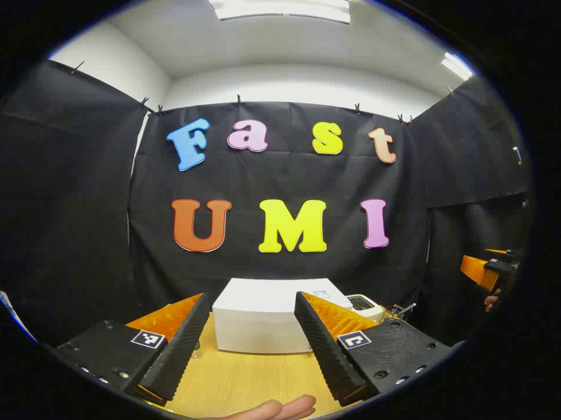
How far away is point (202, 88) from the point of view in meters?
0.999

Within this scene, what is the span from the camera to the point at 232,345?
40.7cm

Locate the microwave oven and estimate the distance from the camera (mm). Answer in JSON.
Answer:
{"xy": [259, 315], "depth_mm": 415}

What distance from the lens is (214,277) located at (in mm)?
822

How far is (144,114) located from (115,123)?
9.45 inches

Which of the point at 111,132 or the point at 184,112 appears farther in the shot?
the point at 184,112

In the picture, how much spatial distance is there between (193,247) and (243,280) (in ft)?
1.131

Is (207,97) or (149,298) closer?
(149,298)

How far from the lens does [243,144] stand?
942 millimetres

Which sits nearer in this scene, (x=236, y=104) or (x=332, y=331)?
(x=332, y=331)

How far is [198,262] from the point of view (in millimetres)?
820

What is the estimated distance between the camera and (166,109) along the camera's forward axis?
91.4 cm

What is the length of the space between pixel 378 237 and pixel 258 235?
2.121 feet

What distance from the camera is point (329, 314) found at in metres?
0.106

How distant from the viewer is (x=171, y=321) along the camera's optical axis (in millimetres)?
83

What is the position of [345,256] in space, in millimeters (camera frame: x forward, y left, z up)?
(886, -337, -267)

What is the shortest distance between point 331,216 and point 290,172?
33.2 cm

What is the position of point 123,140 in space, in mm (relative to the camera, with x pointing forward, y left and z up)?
(661, 818, 438)
